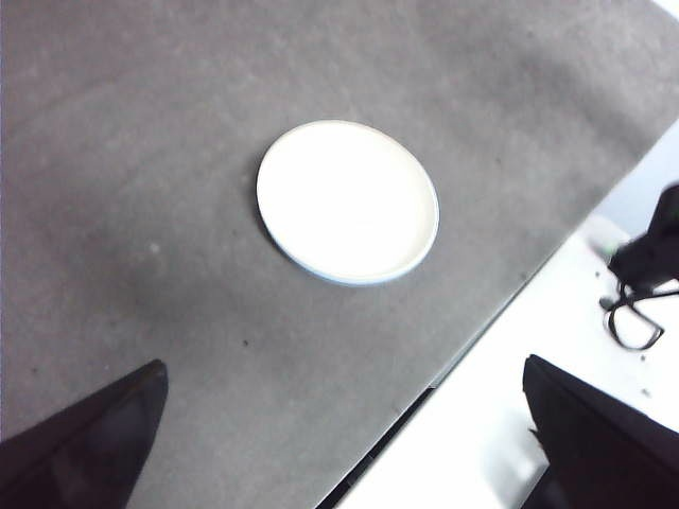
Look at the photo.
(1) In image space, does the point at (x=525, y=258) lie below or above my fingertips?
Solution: Above.
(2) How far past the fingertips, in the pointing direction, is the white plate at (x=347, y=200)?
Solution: About 0.435 m.
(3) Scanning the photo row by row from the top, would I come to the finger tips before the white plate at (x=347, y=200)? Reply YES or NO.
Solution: NO.
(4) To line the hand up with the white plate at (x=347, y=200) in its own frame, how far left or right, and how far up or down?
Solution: Left 0.001 m, down 0.064 m.
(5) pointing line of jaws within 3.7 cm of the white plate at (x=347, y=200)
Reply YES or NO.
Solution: NO.
